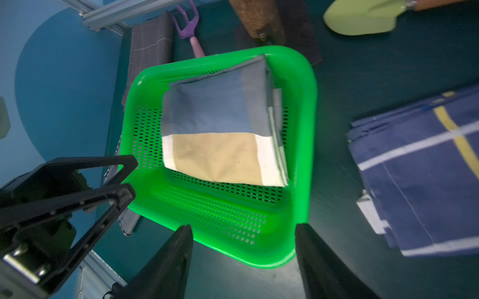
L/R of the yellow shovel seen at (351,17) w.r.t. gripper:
Right
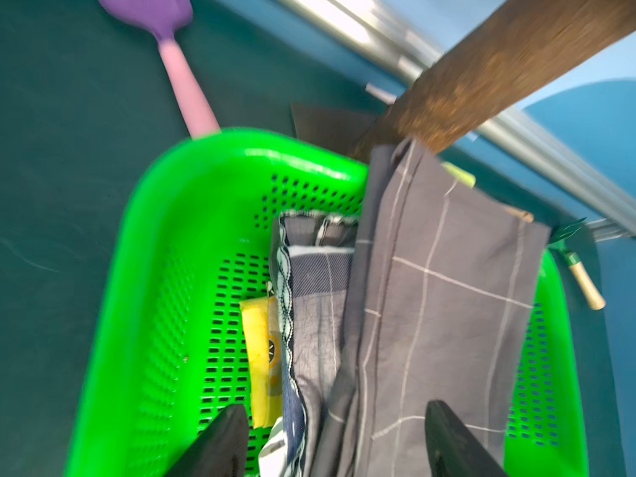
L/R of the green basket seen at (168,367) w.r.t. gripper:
Left
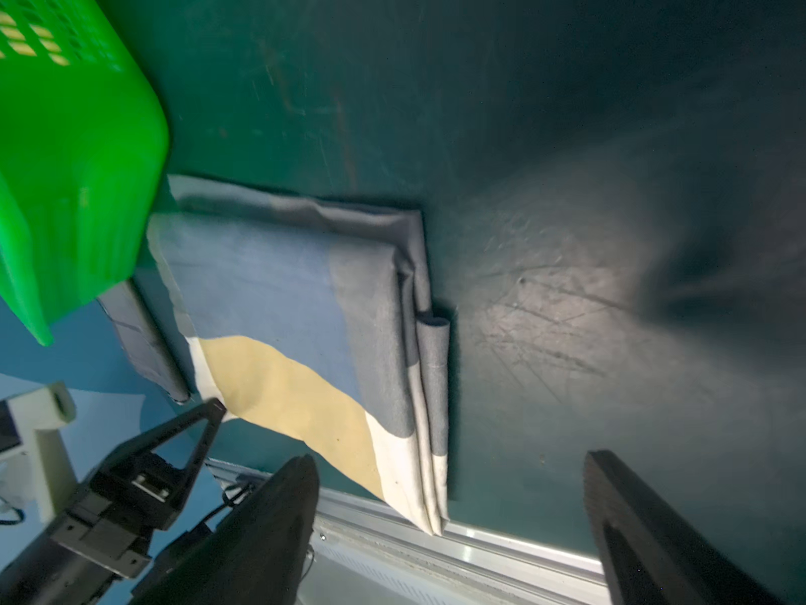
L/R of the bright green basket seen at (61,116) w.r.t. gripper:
Left
